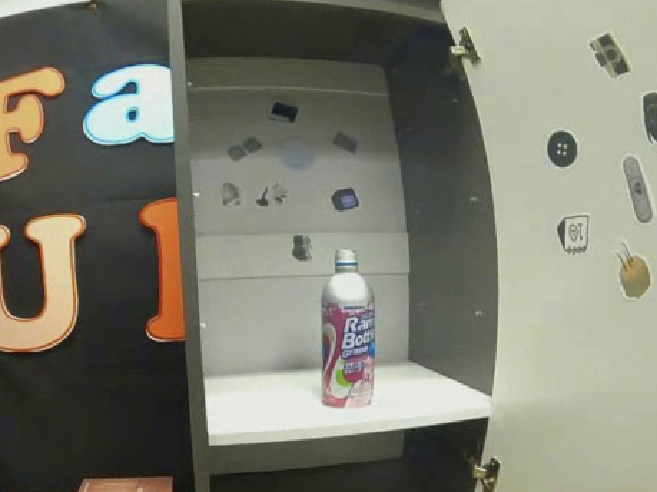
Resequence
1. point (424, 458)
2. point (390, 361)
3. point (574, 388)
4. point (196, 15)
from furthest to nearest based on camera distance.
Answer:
point (390, 361), point (424, 458), point (196, 15), point (574, 388)

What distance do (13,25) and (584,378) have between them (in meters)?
1.426

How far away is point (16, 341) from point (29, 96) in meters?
0.666

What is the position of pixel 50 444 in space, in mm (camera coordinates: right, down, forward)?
(-606, 487, 800)

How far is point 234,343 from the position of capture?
0.764 metres

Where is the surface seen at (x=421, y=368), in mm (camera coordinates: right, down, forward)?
(170, 232, 781)

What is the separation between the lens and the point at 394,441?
0.794 metres

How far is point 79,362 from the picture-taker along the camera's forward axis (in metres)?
0.841

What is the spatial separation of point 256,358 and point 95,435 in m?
0.451

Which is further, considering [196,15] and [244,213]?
[244,213]

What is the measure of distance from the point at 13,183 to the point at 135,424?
67.8 centimetres

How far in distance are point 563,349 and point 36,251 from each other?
0.967m

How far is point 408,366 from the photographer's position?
0.795 metres

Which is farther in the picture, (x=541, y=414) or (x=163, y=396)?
(x=163, y=396)

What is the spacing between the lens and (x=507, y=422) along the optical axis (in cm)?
50.3

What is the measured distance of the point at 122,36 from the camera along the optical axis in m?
0.984

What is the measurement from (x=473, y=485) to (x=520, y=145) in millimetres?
508

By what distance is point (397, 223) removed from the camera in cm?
86.8

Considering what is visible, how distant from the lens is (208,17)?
0.558m

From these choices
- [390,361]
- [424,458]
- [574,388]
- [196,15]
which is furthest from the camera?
[390,361]

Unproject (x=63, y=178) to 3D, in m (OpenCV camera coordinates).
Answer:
(-0.557, -0.196, 0.889)

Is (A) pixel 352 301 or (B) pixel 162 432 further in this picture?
(B) pixel 162 432

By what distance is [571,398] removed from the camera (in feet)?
1.345
